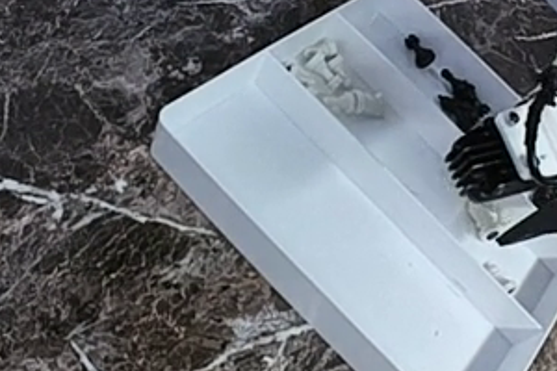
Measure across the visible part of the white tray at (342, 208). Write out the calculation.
Physical size ≈ 26.5 cm
Edges: (261, 52), (542, 343)
Size in pixels = √((542 - 261)² + (343 - 52)²) = 405 px
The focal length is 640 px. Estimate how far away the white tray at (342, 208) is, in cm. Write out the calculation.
Distance from the camera = focal length · physical size / size in pixels = 640 · 26.5 / 405 = 41.9 cm
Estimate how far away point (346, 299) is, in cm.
37.6
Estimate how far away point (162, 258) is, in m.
0.354
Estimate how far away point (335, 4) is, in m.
0.530
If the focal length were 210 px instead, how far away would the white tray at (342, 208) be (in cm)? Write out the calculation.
Distance from the camera = focal length · physical size / size in pixels = 210 · 26.5 / 405 = 13.7 cm
